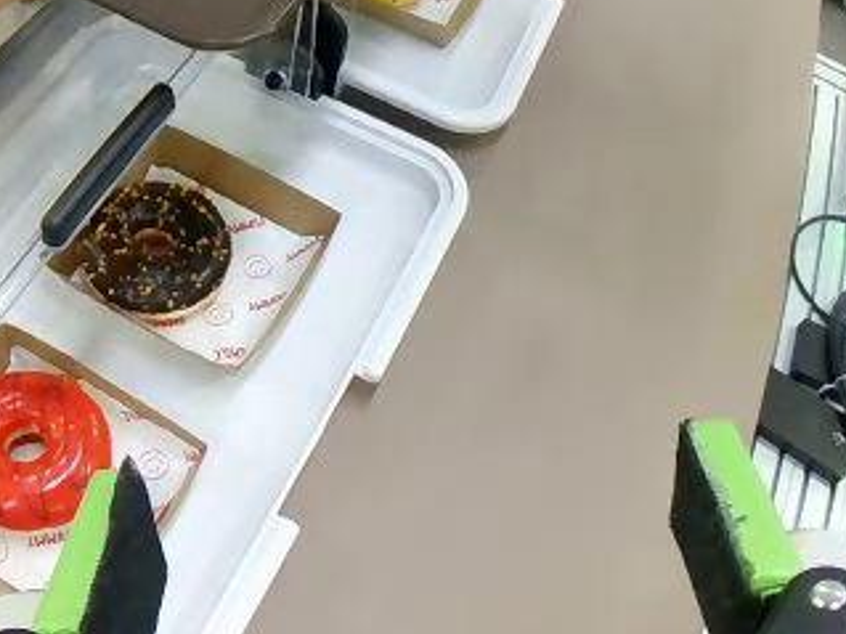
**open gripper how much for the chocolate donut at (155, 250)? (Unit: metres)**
Roughly 0.089 metres.

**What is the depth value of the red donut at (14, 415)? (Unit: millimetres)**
492 millimetres or so.

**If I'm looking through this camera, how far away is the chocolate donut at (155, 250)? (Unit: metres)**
Looks like 0.576 metres.

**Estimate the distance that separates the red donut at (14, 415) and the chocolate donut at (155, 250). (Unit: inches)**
Around 5.3 inches.

